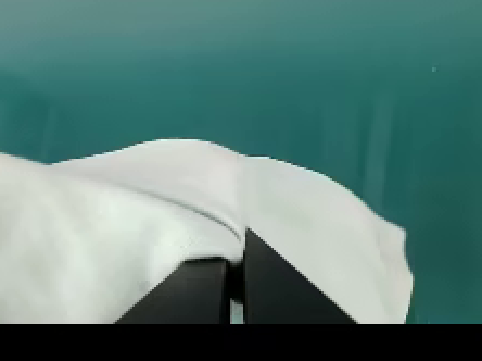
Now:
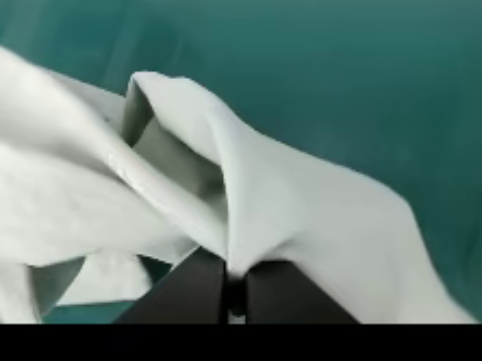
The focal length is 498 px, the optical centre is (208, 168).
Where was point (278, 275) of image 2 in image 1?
on the gripper
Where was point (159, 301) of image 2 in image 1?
on the gripper
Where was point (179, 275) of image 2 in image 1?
on the gripper
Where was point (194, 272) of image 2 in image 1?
on the gripper
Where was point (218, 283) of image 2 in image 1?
on the gripper
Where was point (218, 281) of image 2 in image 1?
on the gripper
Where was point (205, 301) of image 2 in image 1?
on the gripper
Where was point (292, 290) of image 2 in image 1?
on the gripper
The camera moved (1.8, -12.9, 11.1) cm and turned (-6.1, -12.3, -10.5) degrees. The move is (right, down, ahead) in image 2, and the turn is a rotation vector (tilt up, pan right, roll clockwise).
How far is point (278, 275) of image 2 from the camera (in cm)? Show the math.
Same point in image 1: it moves with the camera, so can't triangulate
Estimated depth ≈ 12.7 cm
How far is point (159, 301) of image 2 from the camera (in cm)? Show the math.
Same point in image 1: it moves with the camera, so can't triangulate
Estimated depth ≈ 11.3 cm
